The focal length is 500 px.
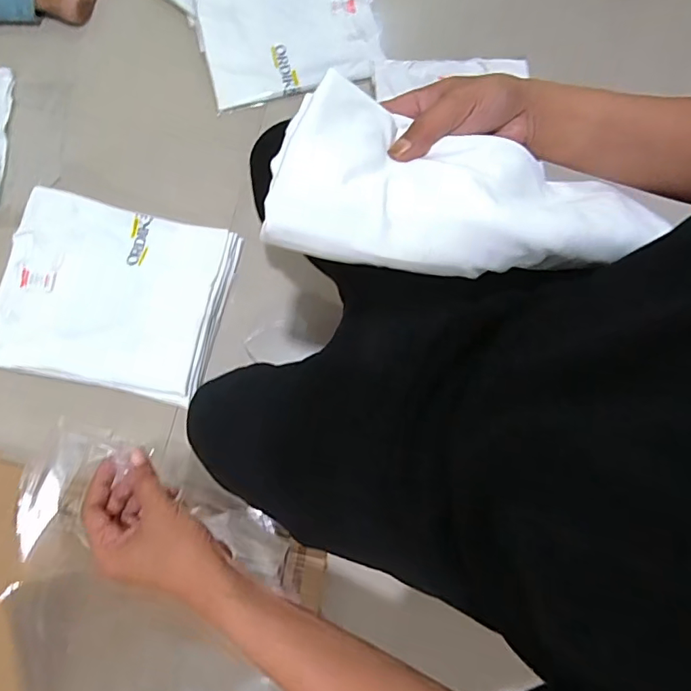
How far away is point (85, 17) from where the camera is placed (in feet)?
2.688

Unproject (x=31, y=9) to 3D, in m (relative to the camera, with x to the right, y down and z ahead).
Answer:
(-0.577, -0.618, 0.802)

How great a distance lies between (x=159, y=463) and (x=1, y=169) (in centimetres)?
58.2

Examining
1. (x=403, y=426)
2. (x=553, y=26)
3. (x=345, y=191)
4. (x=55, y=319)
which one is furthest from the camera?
(x=553, y=26)

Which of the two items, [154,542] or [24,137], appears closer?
[154,542]

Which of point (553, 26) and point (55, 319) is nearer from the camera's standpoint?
point (55, 319)

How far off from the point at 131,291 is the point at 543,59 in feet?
4.324

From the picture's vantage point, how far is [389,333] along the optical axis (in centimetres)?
52.8

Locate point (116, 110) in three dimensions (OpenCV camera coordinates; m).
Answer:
(-0.418, -0.431, 0.837)

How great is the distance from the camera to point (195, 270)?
78.4 cm

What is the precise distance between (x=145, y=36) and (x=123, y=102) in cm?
13.6

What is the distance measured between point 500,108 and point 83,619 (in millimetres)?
791

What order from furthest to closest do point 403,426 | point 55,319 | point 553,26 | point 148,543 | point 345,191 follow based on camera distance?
point 553,26 → point 55,319 → point 403,426 → point 148,543 → point 345,191

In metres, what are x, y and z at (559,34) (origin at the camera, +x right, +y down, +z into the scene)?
(0.575, -0.848, 1.334)

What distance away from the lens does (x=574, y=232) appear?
38.9 cm

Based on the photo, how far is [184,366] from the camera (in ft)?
2.497

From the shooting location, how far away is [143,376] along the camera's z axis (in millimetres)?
750

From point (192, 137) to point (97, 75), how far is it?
21.5 centimetres

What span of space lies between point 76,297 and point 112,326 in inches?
2.79

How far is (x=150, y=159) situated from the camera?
33.33 inches

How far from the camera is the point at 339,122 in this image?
1.172 feet

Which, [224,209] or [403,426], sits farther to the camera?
[224,209]

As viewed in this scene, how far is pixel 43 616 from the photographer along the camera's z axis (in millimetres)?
688
